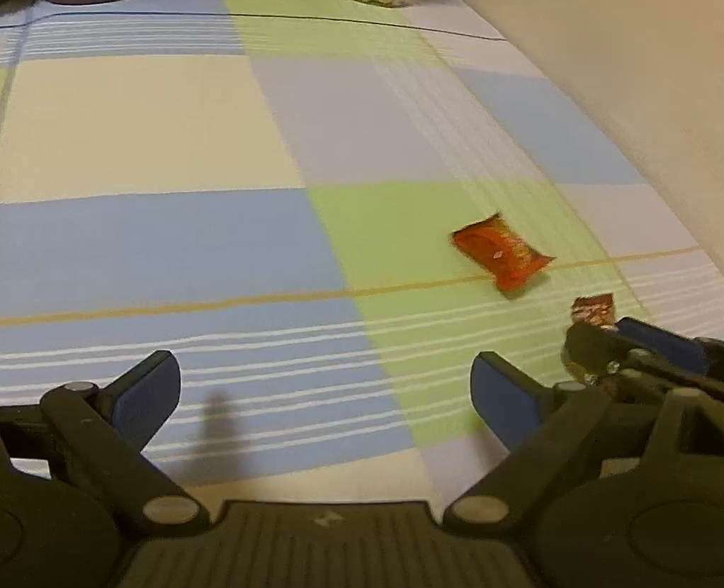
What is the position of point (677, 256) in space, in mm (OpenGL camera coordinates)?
(229, 21, -334)

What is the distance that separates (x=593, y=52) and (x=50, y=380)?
0.481 metres

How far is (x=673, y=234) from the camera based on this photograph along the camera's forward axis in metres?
0.351

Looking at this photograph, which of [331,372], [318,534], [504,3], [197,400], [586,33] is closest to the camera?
[318,534]

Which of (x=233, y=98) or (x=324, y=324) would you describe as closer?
(x=324, y=324)

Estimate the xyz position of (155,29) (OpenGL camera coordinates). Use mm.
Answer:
(-157, 199, -344)

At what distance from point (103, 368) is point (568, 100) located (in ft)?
1.446

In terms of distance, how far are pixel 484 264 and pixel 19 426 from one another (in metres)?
0.232

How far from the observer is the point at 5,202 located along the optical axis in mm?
217

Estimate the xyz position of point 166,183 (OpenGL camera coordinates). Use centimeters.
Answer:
(-10.0, 5.6, -25.4)

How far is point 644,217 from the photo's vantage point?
0.351 m

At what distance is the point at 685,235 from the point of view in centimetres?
35.5

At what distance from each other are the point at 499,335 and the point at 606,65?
0.311 meters

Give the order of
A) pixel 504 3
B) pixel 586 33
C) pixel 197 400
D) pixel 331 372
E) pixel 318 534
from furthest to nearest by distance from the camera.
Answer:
pixel 504 3 → pixel 586 33 → pixel 331 372 → pixel 197 400 → pixel 318 534

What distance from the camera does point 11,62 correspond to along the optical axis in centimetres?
28.5

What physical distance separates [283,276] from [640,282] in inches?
8.76

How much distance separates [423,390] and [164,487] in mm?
161

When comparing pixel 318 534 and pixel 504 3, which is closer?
pixel 318 534

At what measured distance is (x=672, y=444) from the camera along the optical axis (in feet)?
0.240

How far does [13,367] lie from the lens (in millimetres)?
174

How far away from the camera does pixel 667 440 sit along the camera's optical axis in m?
0.075

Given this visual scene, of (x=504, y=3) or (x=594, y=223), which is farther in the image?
(x=504, y=3)

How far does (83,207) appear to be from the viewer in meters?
0.230
